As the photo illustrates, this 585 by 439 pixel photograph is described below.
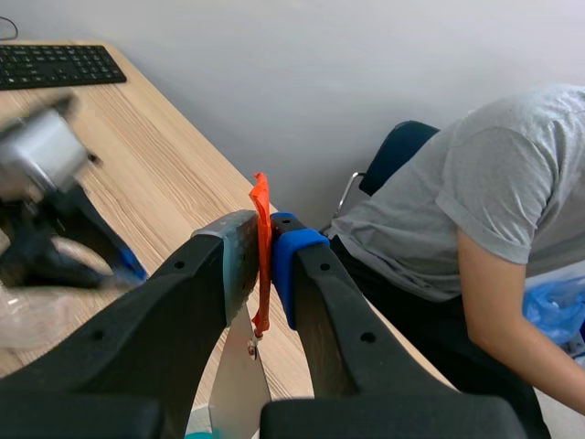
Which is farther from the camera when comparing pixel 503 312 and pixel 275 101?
pixel 275 101

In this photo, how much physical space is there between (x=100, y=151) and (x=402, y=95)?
2.310 feet

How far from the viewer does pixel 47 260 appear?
0.235 m

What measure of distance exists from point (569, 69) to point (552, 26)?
0.141 m

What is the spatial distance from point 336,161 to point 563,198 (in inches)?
23.36

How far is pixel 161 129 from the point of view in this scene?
657 millimetres

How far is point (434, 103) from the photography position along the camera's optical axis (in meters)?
0.924

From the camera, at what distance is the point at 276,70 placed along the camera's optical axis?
84.8 centimetres

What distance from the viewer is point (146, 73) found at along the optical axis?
0.835 m

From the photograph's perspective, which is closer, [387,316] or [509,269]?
[509,269]

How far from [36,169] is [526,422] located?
802 millimetres

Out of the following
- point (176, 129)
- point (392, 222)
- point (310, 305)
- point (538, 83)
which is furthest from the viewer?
point (538, 83)

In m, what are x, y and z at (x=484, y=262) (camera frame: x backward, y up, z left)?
(-0.569, -0.072, -0.300)

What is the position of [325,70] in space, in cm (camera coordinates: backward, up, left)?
(-85.3, 35.1, -6.7)

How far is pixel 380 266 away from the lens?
0.791 m

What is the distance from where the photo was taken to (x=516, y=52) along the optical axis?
838 mm

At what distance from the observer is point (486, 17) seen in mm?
782
